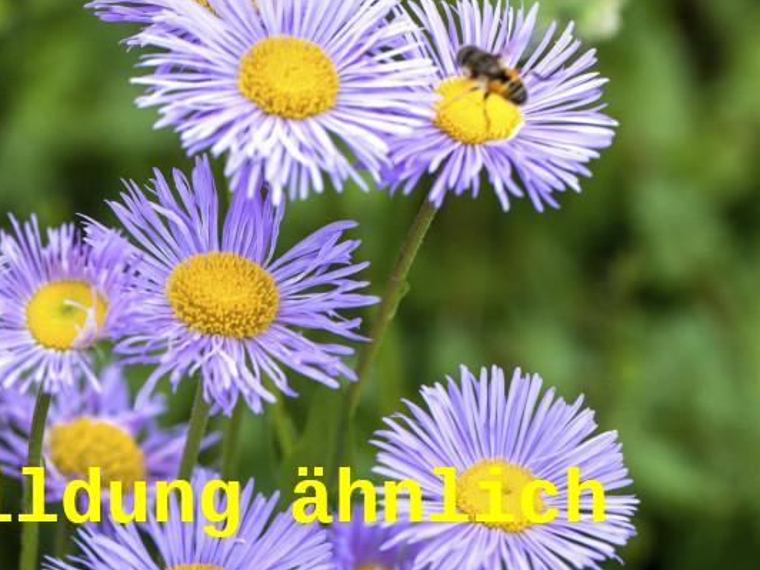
### What is the distance between the yellow disc floret at 222,295 and the spot at 302,545, measured point to point in cm? No need to be exact. Leave out the unit.
4

### How far into the scene is the yellow disc floret at 222,295, counting from the camera in cm? No need to be exact. Leave out the unit.
50

### Would you say the spot at 472,62 lies more than 30 cm from where the camera is? Write 1 for yes and 0 for no.
1

